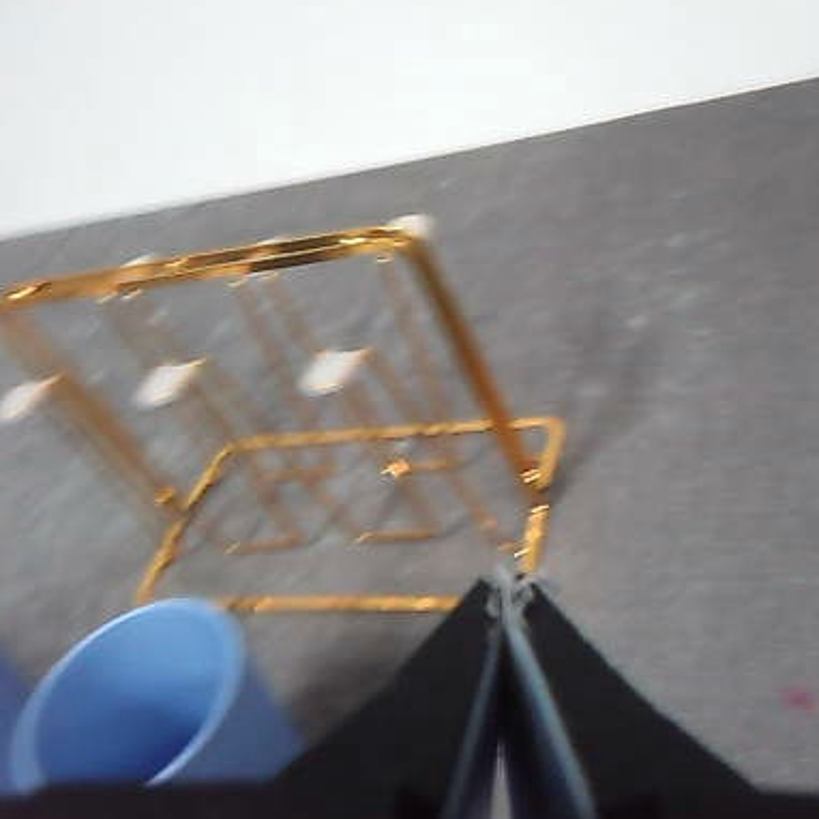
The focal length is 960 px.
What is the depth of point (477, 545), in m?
0.482
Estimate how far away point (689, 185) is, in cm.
66.3
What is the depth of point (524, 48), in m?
0.753
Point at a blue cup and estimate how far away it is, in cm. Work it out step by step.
Position in the image: (161, 697)
Edges: (31, 699), (262, 685)
Apparent size = sqrt((262 - 31)^2 + (699 - 685)^2) = 231 px
Real size ≈ 8.5 cm
Depth = focal length * real size / apparent size = 960 * 8.5 / 231 = 35.3 cm
